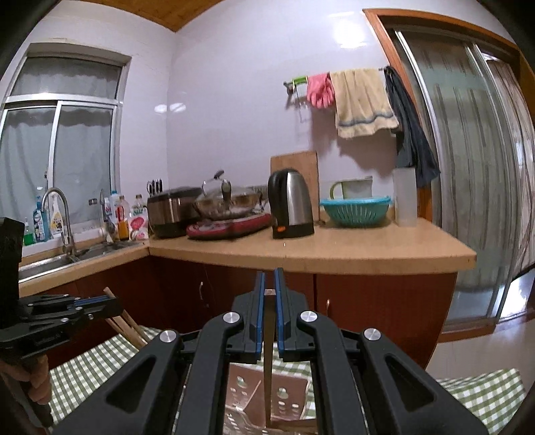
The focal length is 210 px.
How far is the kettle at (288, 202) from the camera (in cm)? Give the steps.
True size ≈ 13.7 cm
Edge pixels: (269, 205), (310, 200)
Size in pixels = √((310 − 269)² + (205 − 200)²) = 41 px
Depth = focal length × true size / size in pixels = 210 × 13.7 / 41 = 70.2 cm
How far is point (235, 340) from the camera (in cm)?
6.9
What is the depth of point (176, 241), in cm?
85.2
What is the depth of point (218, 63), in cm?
111.9
